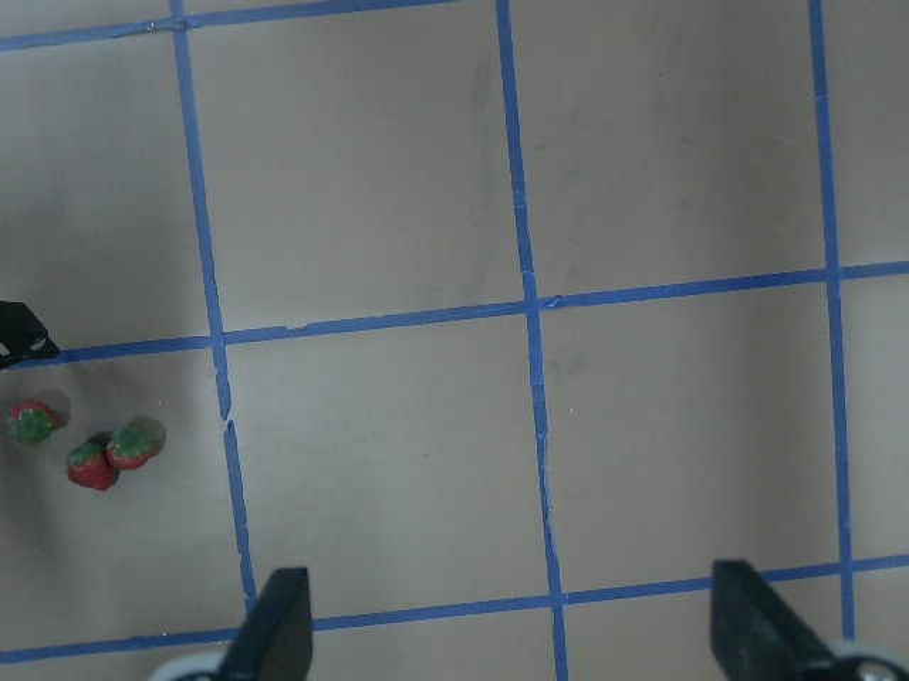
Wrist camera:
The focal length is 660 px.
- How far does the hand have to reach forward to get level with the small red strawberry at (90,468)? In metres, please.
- 0.321 metres
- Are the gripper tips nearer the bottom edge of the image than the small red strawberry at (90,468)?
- yes
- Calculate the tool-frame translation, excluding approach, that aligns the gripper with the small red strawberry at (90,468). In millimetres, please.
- left by 288 millimetres; down by 71 millimetres
